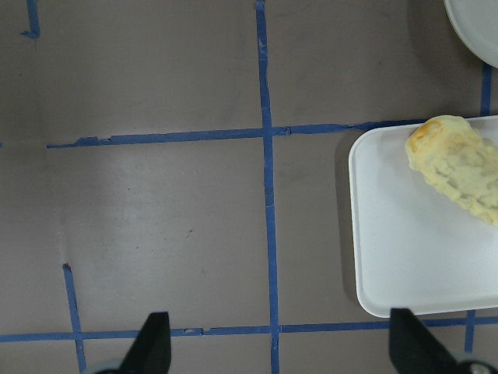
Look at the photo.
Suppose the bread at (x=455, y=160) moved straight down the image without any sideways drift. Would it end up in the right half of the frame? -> yes
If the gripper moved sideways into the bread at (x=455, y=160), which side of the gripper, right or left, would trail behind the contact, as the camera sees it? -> left
